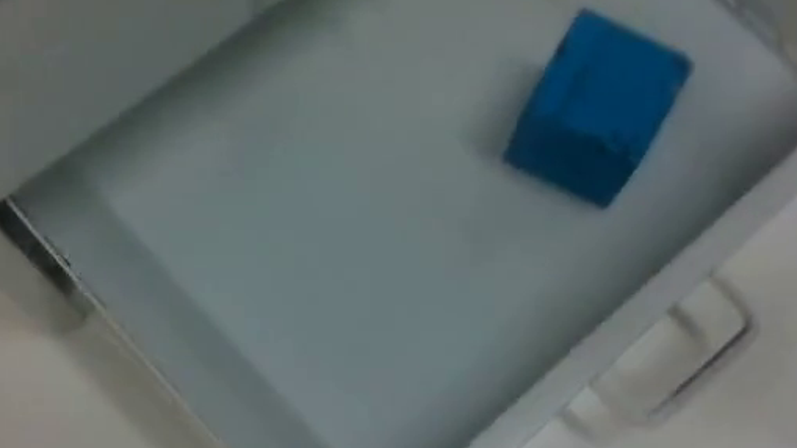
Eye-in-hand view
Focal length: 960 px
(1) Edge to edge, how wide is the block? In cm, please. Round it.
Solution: roughly 5 centimeters
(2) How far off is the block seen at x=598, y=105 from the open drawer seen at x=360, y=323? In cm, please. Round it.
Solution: I'd say 13 centimeters.
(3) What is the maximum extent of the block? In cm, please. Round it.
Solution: Approximately 7 centimeters.
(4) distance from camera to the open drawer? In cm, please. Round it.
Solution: Depth: 40 centimeters.
